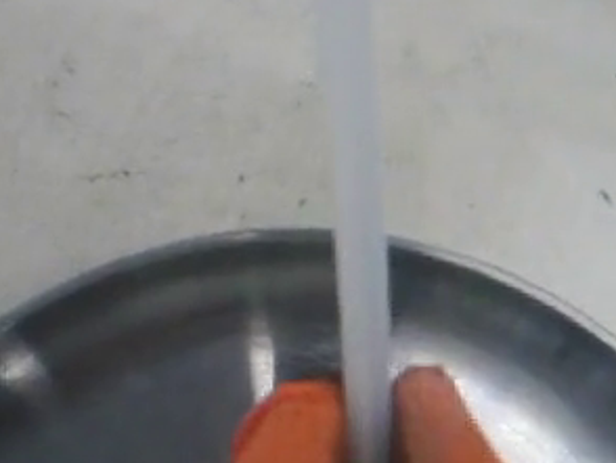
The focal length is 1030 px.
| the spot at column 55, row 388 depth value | 282 millimetres |
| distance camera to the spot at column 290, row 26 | 328 millimetres |
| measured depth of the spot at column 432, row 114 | 319 millimetres |
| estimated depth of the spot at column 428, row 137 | 317 millimetres |
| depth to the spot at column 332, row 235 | 295 millimetres |
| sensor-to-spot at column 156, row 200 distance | 306 millimetres |
